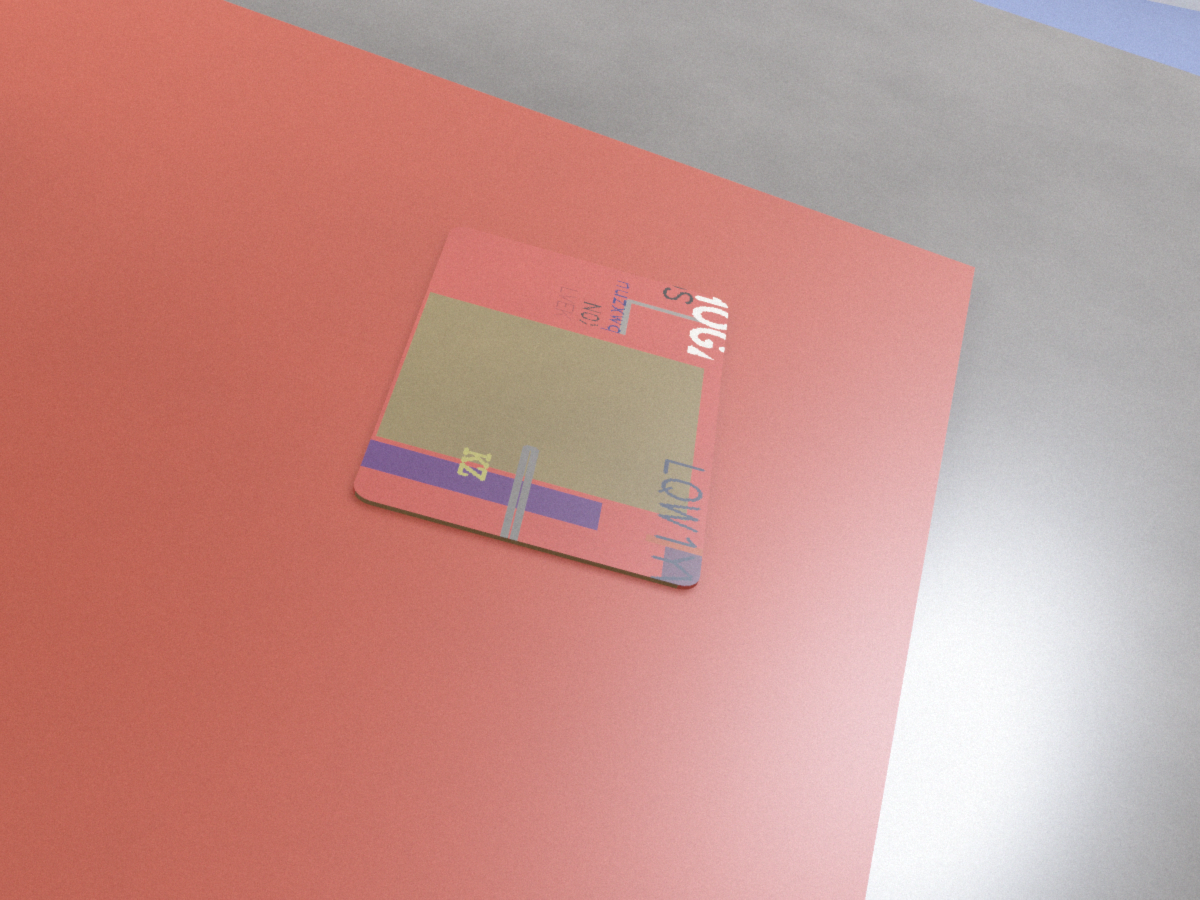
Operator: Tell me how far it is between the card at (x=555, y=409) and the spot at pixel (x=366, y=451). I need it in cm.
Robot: About 3.6 centimeters.
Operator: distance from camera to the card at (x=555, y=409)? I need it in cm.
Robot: It's 29.9 centimeters away.
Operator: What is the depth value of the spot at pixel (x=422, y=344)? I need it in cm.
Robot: I'd say 30.4 centimeters.
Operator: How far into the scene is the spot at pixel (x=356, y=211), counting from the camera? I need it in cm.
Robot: 33.5 centimeters, roughly.
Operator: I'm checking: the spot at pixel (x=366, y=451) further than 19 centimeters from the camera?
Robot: Yep.
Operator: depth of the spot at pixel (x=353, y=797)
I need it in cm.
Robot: About 22.4 centimeters from the camera.
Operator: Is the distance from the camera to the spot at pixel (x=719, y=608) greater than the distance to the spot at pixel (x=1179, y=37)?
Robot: Nope.
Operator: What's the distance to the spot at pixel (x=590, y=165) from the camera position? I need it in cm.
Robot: Maybe 37.2 centimeters.
